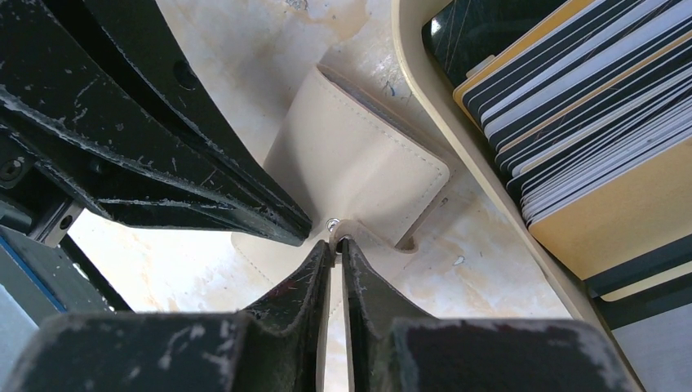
distance from the surface at column 326, row 104 to the surface at column 66, row 216:
10.9 cm.
farther of the surface at column 326, row 104 and the surface at column 242, row 259:
The surface at column 242, row 259.
sensor-to-surface at column 481, row 248 distance:
16.0 cm.
camera range to the surface at column 71, row 184:
11.3 cm.
the surface at column 189, row 365 distance from viewpoint:
3.1 cm.
